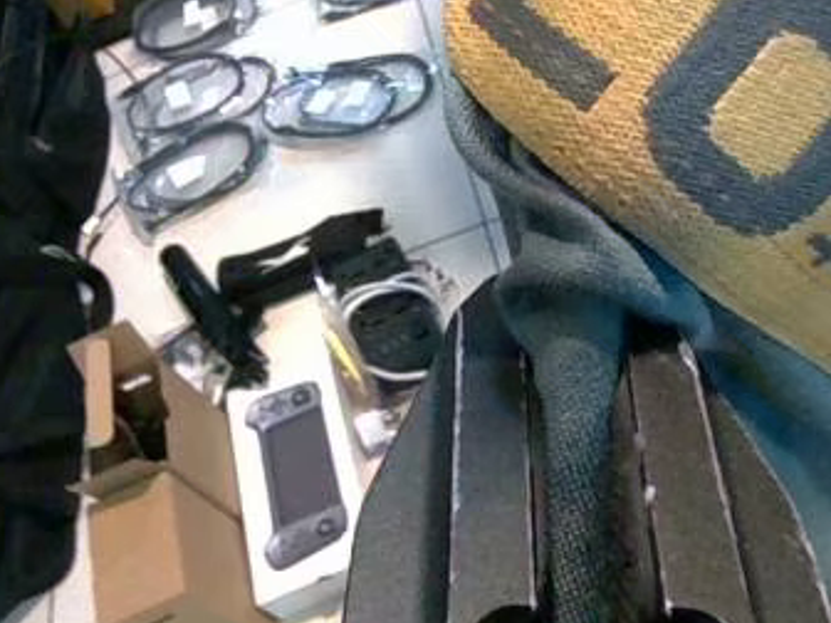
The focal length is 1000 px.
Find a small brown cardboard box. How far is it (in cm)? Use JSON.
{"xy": [174, 601], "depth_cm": 79.6}
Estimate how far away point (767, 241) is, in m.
0.08
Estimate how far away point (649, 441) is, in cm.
7.6
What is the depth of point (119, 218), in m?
1.28
